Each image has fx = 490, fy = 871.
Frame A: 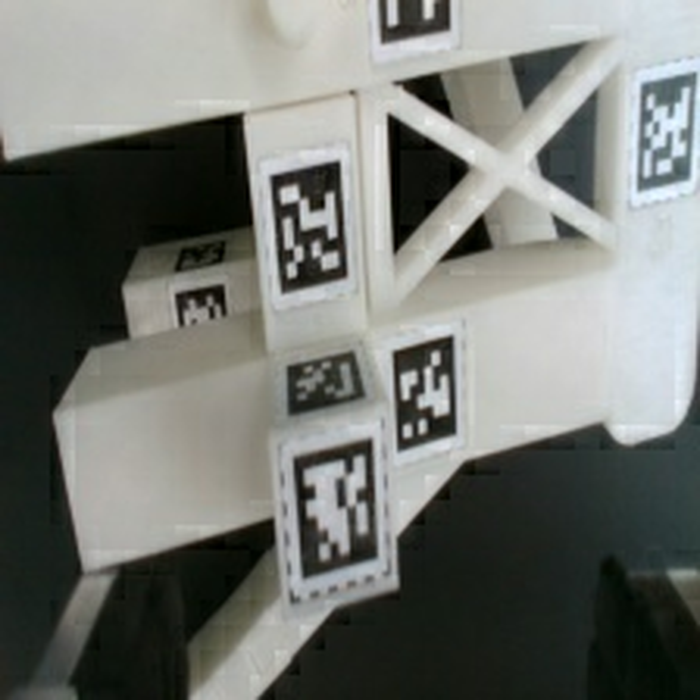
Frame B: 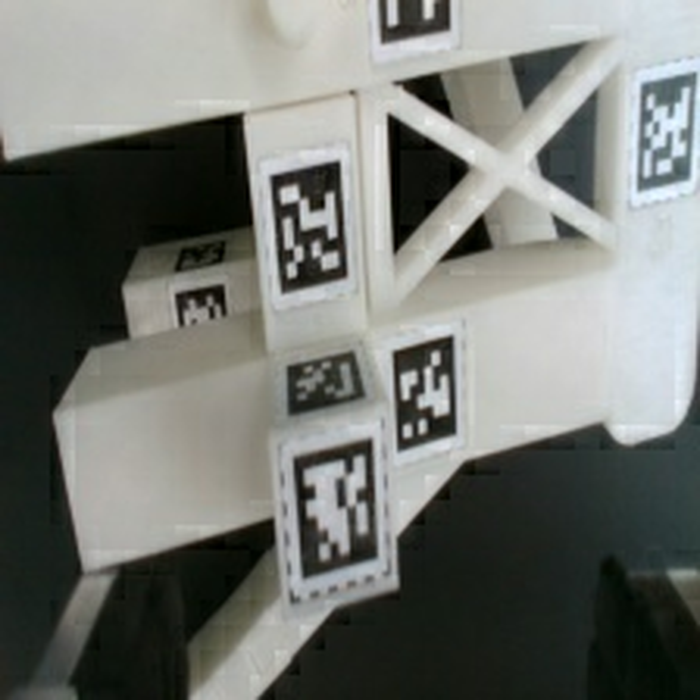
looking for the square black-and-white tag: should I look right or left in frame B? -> Right.
